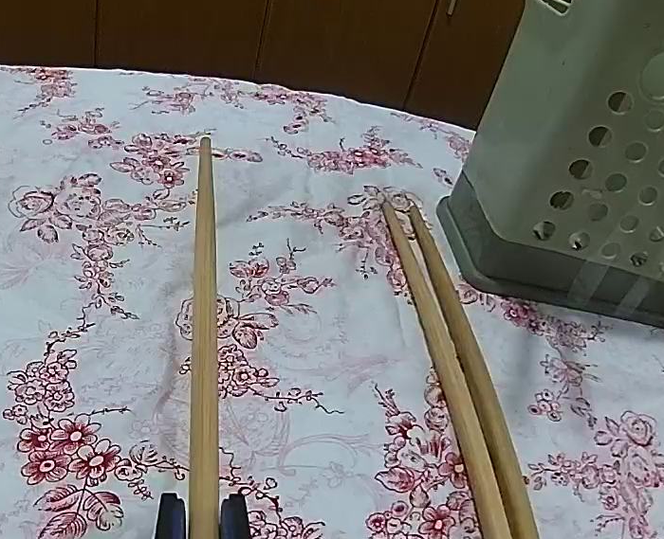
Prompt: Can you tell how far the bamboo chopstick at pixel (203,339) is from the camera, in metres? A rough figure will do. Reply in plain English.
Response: From the viewpoint of this photo, the bamboo chopstick at pixel (203,339) is 0.16 m away.

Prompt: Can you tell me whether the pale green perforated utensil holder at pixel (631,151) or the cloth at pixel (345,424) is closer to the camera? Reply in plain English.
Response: Between the pale green perforated utensil holder at pixel (631,151) and the cloth at pixel (345,424), the one that comes first in depth is the cloth.

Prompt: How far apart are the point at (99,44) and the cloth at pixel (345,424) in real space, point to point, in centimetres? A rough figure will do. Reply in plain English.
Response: The 3D distance between the point at (99,44) and the cloth at pixel (345,424) comes to 132 cm.

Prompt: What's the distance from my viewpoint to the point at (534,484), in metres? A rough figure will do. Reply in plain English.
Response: The range from the camera to the point at (534,484) is 0.16 m.

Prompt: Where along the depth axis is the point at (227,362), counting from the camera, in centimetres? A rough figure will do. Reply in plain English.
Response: The point at (227,362) appears at a camera distance of 16 cm.

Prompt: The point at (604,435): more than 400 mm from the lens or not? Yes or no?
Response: No

